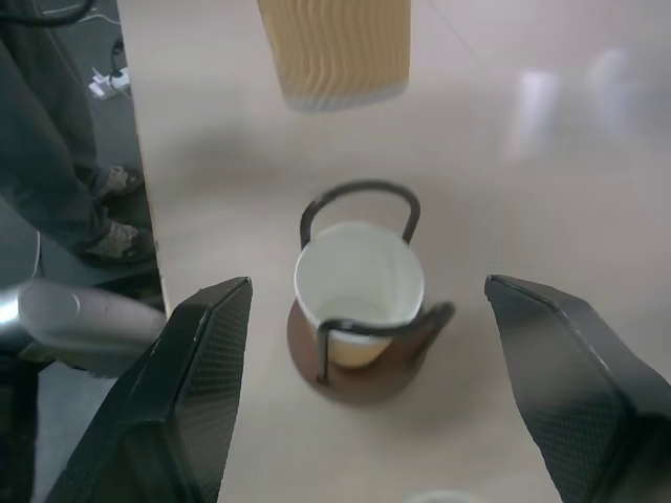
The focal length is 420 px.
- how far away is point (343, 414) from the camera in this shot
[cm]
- 28.2 centimetres.
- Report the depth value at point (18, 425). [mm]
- Roughly 337 millimetres from the viewpoint.
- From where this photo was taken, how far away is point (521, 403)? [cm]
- That's 8.4 centimetres.
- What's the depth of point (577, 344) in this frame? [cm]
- It's 6.8 centimetres away.
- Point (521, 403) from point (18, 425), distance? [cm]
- About 40.6 centimetres, straight-line.
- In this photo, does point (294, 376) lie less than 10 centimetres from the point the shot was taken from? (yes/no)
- No
